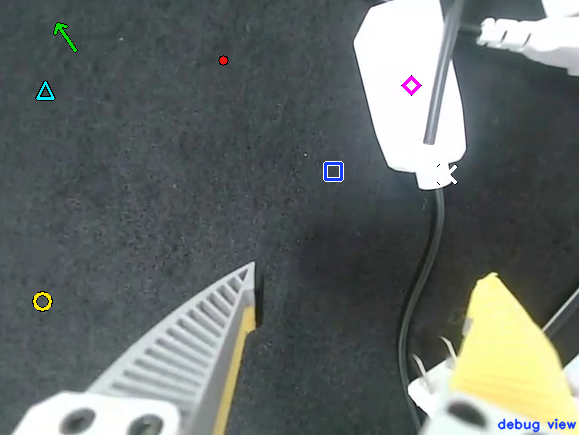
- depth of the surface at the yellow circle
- 156 mm.
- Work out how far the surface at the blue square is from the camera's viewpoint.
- 148 mm.
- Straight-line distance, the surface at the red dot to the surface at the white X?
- Close to 85 mm.
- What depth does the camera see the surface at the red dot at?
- I'd estimate 145 mm.
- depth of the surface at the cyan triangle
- It's 148 mm away.
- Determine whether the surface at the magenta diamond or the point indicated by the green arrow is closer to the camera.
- The surface at the magenta diamond, I think.
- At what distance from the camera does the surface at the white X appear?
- It's roughly 130 mm from the lens.
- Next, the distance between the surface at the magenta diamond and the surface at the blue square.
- About 41 mm apart.
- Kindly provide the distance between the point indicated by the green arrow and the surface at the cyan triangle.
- It comes to 23 mm.
